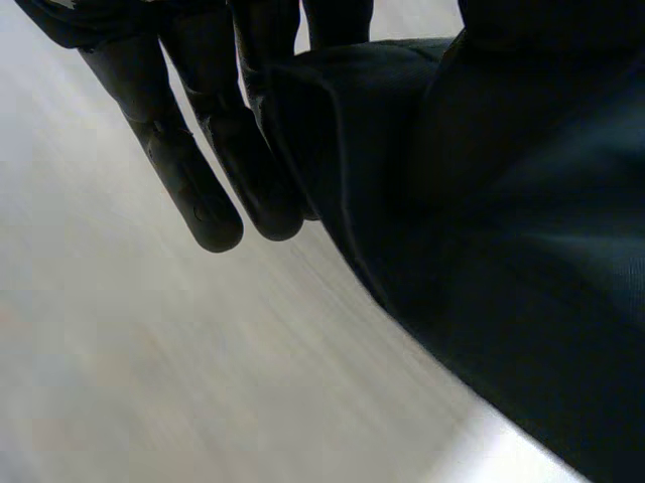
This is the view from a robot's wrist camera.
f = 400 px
Query: Guess how far the point at [263, 433] is from the lens.
Result: 52.4 centimeters
Query: Guess how far the point at [461, 445] is from the lens.
Result: 57.2 centimeters
Query: Guess how far the point at [370, 466] is from the lens.
Result: 54.6 centimeters
Query: Guess how far the point at [230, 309] is from the lens.
Result: 54.1 centimeters
Query: Guess how far the point at [196, 257] is from the lens.
Result: 54.3 centimeters
Query: Guess how far the point at [323, 297] is from the lens.
Result: 56.6 centimeters
